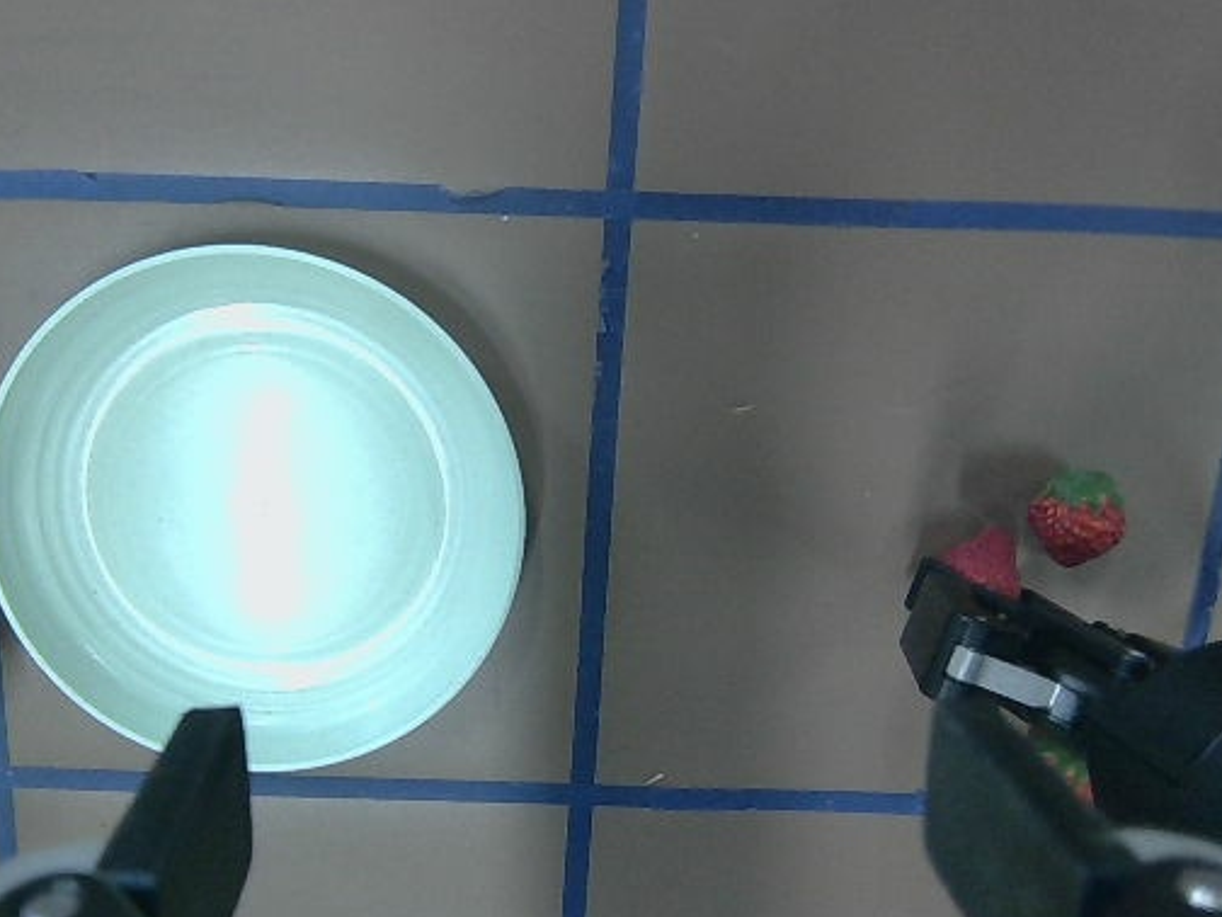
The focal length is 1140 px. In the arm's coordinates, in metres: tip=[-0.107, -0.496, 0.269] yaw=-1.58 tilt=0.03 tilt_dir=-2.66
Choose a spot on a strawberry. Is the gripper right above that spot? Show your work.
Strawberry: pixel (1080, 513)
Spot straight below the gripper: (540, 389)
Error right in the image ≈ 0.191 m
Error up in the image ≈ -0.042 m
Image right, in the arm's axes = (cos(yaw), sin(yaw)) = (cos(-1.58), sin(-1.58)) = (-0.009, -1.000)
Image up, in the arm's axes = (-sin(yaw), cos(yaw)) = (1.000, -0.009)
Move = error right × image right + error up × image up = 0.191 × (-0.009, -1.000) + (-0.042) × (1.000, -0.009) = (-0.044, -0.191) m
Target = tip + move = (-0.107, -0.496) + (-0.044, -0.191) = (-0.151, -0.687) m
Distance to move = √((-0.044)² + (-0.191)²) = 0.196 m
Lined up (within 0.02 m)? 0.196 ≥ 0.02, so no
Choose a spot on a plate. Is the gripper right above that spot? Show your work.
Plate: pixel (250, 481)
Spot straight below the gripper: (540, 389)
Error right in the image ≈ -0.109 m
Error up in the image ≈ -0.031 m
Image right, in the arm's axes = (cos(yaw), sin(yaw)) = (cos(-1.58), sin(-1.58)) = (-0.009, -1.000)
Image up, in the arm's axes = (-sin(yaw), cos(yaw)) = (1.000, -0.009)
Move = error right × image right + error up × image up = -0.109 × (-0.009, -1.000) + (-0.031) × (1.000, -0.009) = (-0.030, 0.109) m
Target = tip + move = (-0.107, -0.496) + (-0.030, 0.109) = (-0.137, -0.387) m
Distance to move = √((-0.030)² + 0.109²) = 0.113 m
Lined up (within 0.02 m)? 0.113 ≥ 0.02, so no
